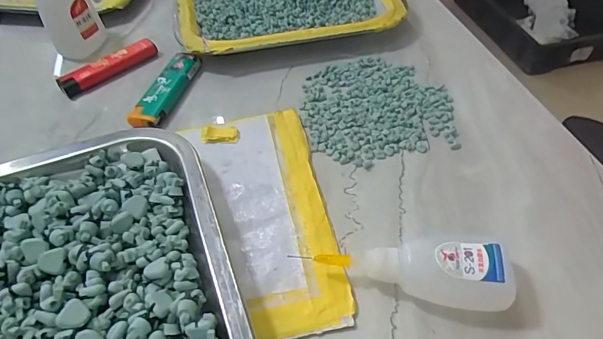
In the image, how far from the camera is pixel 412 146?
0.903 feet

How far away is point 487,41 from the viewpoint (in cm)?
184.6

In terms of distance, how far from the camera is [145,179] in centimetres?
24.7

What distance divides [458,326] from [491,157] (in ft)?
0.374

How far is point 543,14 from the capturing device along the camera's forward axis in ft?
6.061

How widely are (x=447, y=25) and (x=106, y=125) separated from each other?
29.0 cm

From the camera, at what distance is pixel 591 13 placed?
182.5cm

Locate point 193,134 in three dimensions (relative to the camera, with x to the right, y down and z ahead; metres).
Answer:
(-0.072, -0.024, 0.287)

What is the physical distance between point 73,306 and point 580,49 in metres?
1.953

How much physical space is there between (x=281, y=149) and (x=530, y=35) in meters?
1.871

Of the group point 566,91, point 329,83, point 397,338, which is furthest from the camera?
point 566,91

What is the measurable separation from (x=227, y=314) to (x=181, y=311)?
19mm

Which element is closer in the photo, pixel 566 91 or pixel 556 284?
pixel 556 284

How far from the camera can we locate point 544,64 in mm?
1642

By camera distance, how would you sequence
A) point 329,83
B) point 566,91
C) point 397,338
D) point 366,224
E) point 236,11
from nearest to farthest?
point 397,338, point 366,224, point 329,83, point 236,11, point 566,91

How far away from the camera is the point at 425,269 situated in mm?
199

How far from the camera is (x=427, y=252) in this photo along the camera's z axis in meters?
0.203

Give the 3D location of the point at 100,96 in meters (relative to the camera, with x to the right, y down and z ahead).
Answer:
(-0.154, -0.056, 0.327)

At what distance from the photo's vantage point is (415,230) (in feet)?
0.772

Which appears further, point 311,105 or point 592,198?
point 311,105

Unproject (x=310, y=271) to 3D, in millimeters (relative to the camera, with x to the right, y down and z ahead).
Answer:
(5, 52, 218)

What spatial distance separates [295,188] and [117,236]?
0.326ft

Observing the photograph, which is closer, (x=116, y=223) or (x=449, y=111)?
(x=116, y=223)
